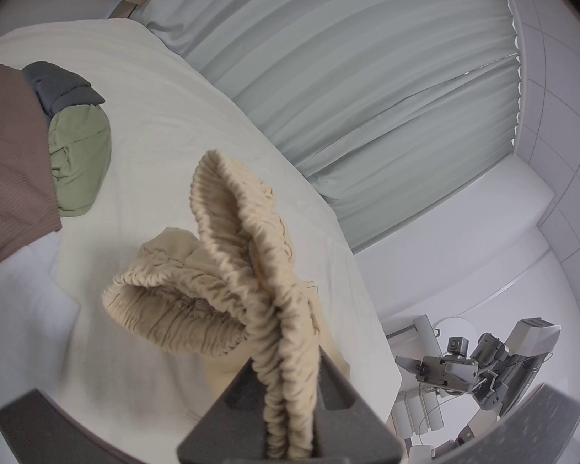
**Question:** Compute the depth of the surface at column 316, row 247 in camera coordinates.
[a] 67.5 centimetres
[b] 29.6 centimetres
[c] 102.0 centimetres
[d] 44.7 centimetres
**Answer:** a

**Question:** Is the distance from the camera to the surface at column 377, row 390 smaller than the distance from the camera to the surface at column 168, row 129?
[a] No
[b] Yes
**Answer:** a

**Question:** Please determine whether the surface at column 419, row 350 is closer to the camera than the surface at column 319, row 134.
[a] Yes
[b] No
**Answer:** b

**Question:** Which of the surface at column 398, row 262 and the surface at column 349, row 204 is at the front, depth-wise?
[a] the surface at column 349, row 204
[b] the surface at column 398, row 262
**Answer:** a

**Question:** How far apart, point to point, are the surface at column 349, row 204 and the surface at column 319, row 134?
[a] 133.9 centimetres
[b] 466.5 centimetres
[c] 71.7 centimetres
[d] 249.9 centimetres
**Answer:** c

